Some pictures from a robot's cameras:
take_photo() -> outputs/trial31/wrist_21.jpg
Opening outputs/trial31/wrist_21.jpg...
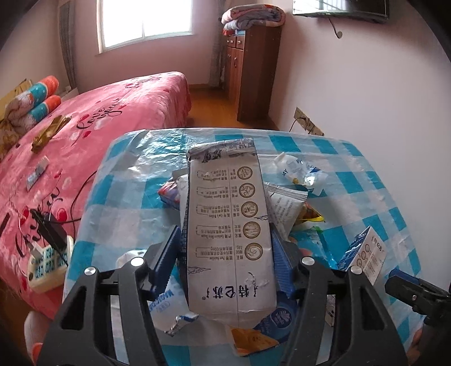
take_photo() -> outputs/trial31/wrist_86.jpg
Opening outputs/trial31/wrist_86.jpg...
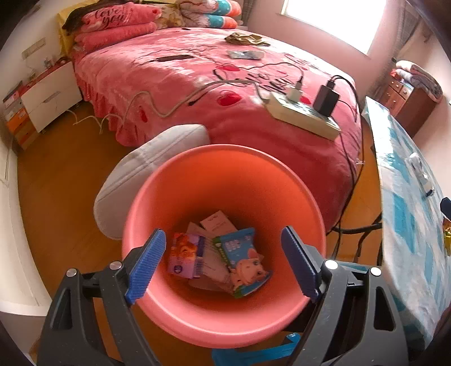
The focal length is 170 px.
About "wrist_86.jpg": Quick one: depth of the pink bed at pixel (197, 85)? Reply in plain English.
Maybe 36.2 cm.
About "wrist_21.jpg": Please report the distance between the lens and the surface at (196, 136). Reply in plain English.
Somewhere near 32.5 cm.
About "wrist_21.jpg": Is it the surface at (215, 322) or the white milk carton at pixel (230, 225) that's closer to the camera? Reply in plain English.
The white milk carton at pixel (230, 225) is closer to the camera.
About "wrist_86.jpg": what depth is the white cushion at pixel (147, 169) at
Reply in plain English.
The depth is 22.8 cm.
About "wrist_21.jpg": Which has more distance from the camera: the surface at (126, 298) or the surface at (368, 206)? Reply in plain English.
The surface at (368, 206) is further away.
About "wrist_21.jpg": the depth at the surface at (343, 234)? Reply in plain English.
The depth is 19.9 cm.
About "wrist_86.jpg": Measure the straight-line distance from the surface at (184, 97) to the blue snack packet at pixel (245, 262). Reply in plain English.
Just about 36.5 cm.
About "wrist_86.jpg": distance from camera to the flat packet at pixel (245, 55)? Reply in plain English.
Approximately 58.0 cm.
